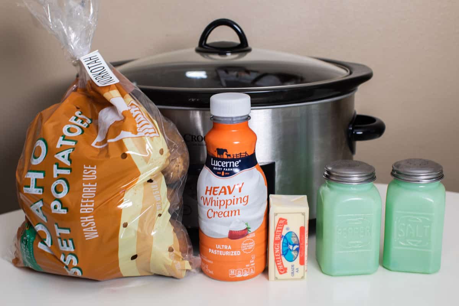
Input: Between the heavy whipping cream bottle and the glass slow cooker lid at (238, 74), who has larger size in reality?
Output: The glass slow cooker lid
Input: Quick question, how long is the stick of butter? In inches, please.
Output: 3.3 inches
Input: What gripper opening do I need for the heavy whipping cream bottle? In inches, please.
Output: 2.7 inches
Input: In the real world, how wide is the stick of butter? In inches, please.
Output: 1.5 inches
